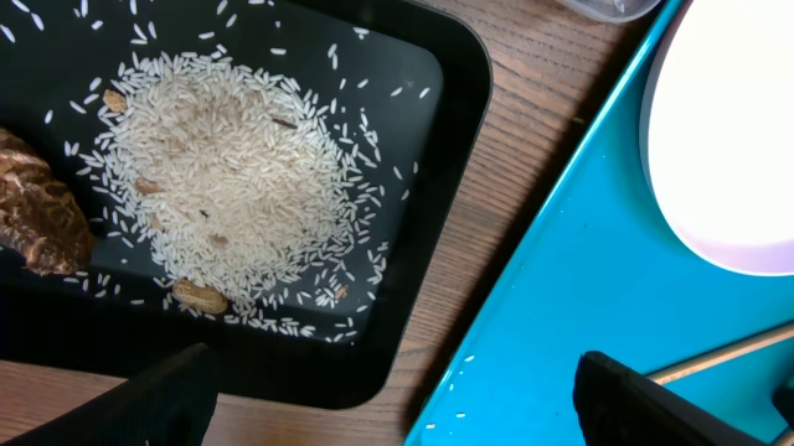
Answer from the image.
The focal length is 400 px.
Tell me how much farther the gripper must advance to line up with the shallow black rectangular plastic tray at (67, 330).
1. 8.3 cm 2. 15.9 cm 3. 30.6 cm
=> 1
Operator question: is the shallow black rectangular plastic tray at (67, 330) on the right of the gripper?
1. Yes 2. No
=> 2
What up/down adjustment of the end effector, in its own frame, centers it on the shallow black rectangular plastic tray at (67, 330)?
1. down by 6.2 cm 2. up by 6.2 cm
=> 1
